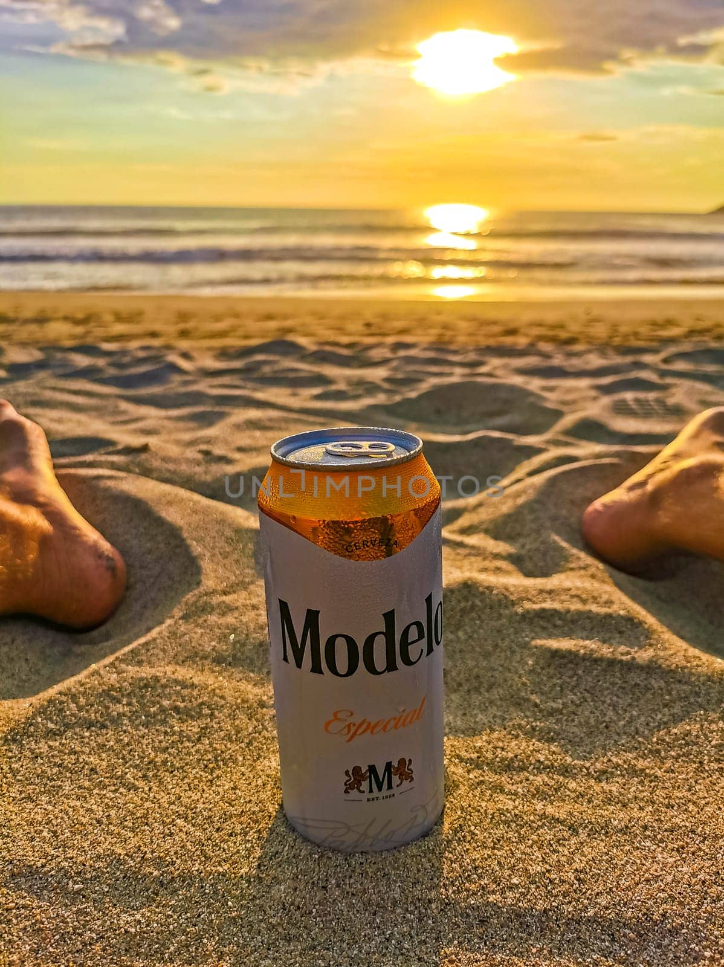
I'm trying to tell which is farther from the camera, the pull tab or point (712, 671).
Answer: point (712, 671)
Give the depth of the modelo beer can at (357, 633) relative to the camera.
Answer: 38.6 centimetres
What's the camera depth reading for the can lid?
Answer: 40.1 centimetres
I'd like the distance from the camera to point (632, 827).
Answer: 42.1 centimetres
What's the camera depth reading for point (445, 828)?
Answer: 42.3 centimetres
